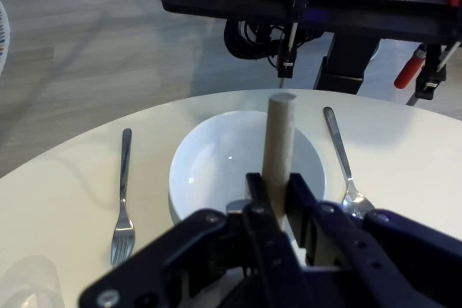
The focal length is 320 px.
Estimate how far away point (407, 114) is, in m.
0.459
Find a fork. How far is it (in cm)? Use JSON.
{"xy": [124, 233], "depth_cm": 40.0}
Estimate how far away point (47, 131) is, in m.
1.376
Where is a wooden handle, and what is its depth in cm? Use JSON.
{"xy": [280, 127], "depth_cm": 15.1}
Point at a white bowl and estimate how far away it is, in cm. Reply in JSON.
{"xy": [218, 155], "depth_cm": 41.8}
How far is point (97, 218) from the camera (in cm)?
41.5
